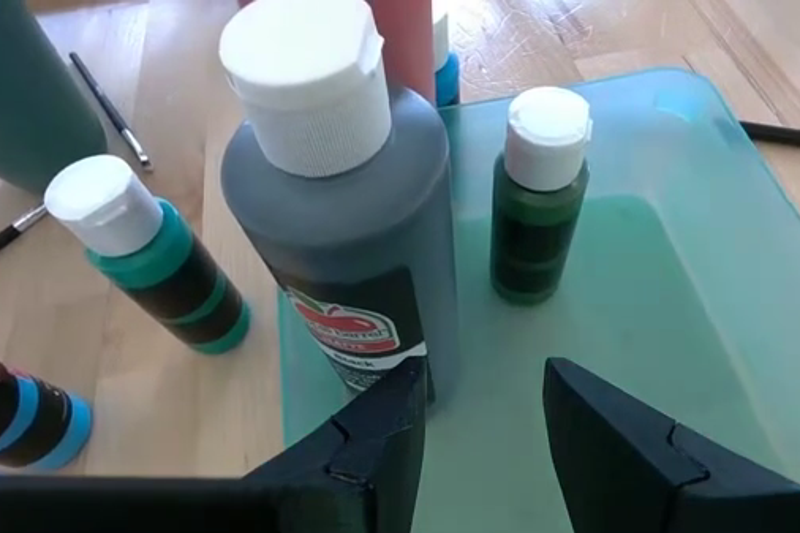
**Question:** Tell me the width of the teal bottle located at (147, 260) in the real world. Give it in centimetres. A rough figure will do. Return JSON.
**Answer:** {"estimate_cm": 3}

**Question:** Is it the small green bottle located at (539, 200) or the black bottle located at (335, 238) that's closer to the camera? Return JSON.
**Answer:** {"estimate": "black bottle"}

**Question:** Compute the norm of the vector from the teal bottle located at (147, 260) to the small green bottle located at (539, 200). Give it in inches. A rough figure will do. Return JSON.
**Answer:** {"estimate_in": 5}

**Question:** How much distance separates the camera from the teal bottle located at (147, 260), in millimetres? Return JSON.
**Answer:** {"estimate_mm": 176}

